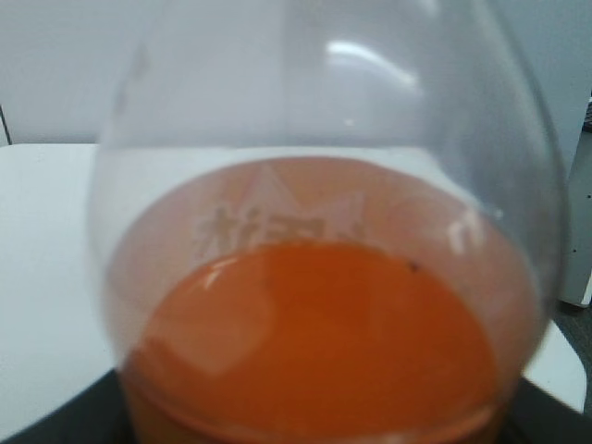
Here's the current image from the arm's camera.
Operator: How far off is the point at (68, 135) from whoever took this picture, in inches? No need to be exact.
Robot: Approximately 24 inches.
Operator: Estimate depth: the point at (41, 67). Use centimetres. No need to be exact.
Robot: Depth: 58 centimetres.
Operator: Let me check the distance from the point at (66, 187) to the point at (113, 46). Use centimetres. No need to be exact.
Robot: Around 21 centimetres.
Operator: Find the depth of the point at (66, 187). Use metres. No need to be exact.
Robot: 0.47 metres.
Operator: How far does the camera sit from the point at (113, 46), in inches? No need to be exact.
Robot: 23 inches from the camera.
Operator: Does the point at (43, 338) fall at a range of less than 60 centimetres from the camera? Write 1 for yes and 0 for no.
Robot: 1
